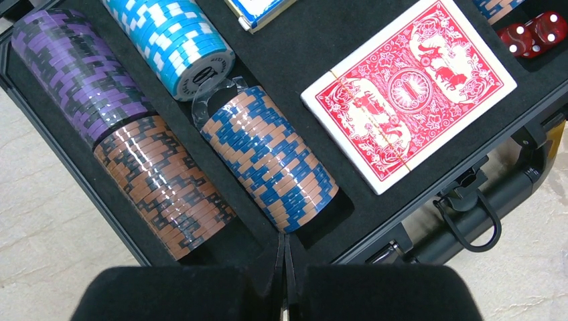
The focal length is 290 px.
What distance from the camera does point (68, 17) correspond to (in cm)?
14.4

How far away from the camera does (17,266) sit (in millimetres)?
205

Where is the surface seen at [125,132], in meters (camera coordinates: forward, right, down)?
(0.137, -0.078, -0.015)

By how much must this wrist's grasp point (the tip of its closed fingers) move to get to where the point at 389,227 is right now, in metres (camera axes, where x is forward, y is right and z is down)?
(0.004, 0.054, -0.003)

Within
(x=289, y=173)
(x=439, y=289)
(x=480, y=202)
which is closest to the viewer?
(x=439, y=289)

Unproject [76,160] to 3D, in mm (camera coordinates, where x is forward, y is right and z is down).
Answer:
(153, -113, -2)

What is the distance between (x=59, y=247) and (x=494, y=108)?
0.291 meters

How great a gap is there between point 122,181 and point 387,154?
13.0cm

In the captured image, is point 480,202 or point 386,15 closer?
point 386,15

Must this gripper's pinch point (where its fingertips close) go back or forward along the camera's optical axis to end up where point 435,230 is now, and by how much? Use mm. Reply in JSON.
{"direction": "forward", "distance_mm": 42}

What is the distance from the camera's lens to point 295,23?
0.149m

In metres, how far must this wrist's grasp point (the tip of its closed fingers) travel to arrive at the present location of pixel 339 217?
0.031

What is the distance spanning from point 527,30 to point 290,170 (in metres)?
0.151

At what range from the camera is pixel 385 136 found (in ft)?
0.477

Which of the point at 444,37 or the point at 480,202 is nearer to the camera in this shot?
the point at 444,37

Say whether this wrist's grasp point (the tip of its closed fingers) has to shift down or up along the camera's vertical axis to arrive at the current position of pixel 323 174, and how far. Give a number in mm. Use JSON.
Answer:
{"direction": "up", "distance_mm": 31}

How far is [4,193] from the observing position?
8.07 inches

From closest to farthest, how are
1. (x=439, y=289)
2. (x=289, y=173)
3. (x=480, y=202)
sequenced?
(x=439, y=289)
(x=289, y=173)
(x=480, y=202)

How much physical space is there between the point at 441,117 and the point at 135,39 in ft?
0.514

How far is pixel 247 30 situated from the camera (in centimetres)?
14.9

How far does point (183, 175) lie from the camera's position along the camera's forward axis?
5.58 inches

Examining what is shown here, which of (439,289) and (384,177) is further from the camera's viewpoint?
(384,177)

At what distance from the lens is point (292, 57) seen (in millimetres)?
149

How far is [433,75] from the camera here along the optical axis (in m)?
0.145

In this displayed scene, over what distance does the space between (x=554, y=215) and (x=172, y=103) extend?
26.4 centimetres

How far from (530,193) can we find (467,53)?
10.9cm

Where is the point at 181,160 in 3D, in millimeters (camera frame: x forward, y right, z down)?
(145, -54, -2)
